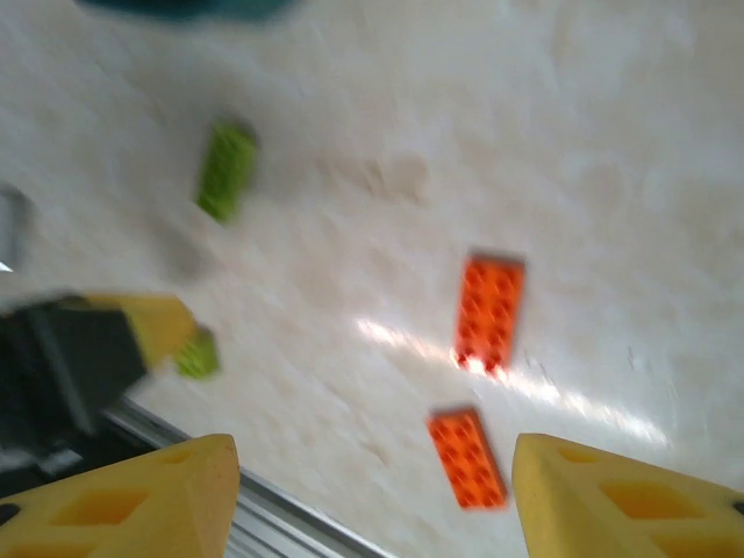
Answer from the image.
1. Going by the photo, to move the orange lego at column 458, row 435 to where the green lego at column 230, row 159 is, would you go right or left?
Left.
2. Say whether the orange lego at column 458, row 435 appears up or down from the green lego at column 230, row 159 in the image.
Down.
